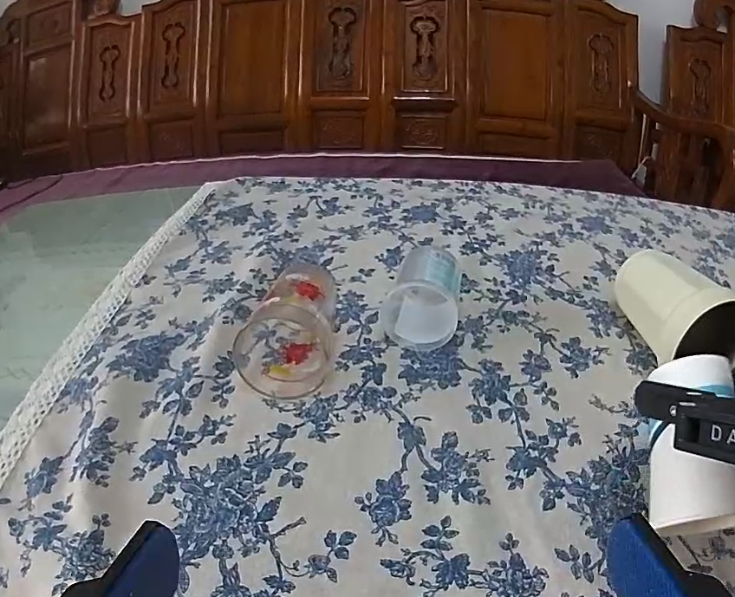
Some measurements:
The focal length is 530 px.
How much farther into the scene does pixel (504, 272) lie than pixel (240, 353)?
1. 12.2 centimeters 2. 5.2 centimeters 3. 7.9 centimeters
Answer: 1.
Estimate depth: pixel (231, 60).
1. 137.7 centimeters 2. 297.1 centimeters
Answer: 1.
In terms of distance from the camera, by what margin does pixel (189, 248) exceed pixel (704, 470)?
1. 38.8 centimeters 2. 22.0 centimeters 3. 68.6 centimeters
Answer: 1.
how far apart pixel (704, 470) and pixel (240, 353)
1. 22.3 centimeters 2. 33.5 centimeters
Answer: 2.
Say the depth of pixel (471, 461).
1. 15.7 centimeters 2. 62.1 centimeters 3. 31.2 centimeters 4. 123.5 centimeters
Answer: 3.
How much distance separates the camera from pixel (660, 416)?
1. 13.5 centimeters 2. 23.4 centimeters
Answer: 2.
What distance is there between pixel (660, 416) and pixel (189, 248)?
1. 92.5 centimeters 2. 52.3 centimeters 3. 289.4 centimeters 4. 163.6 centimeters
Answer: 2.
